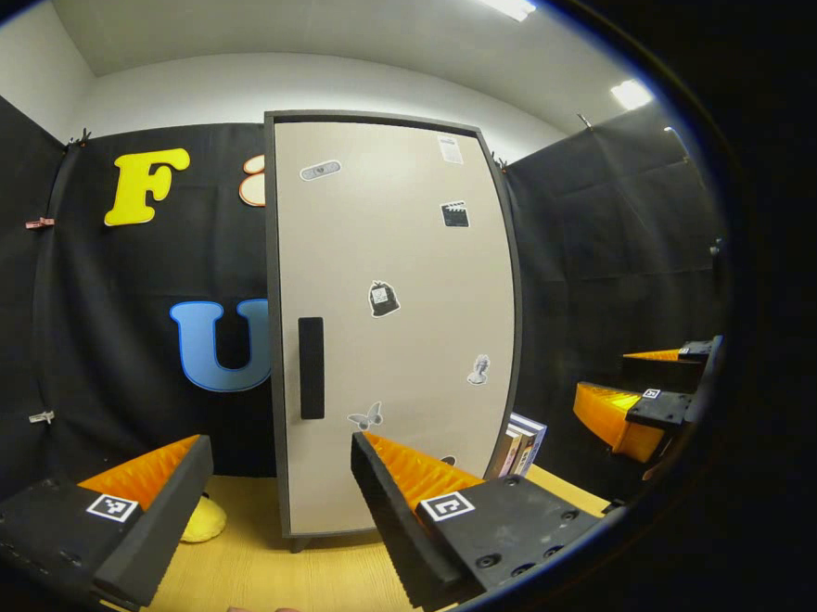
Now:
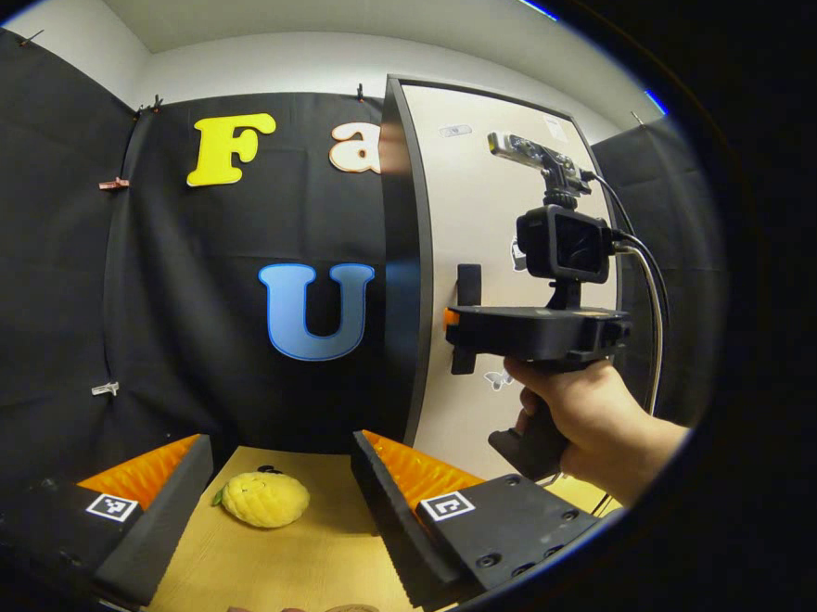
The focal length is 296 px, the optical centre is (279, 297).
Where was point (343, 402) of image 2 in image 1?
[258, 430]
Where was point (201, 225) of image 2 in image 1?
[118, 264]
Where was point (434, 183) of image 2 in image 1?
[287, 228]
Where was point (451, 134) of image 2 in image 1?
[314, 175]
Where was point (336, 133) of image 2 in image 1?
[247, 166]
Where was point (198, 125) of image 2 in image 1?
[118, 162]
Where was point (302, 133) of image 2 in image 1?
[215, 167]
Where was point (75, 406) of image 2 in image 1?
[17, 432]
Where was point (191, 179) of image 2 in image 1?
[108, 219]
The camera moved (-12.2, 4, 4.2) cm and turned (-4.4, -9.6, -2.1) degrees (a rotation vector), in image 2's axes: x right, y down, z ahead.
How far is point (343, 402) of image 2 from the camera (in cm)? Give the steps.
Match in image 1: (258, 430)
Lens distortion: too large to triangulate
Depth ≈ 77.3 cm
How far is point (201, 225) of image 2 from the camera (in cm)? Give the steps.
Match in image 1: (118, 264)
Lens distortion: too large to triangulate
Depth ≈ 82.5 cm
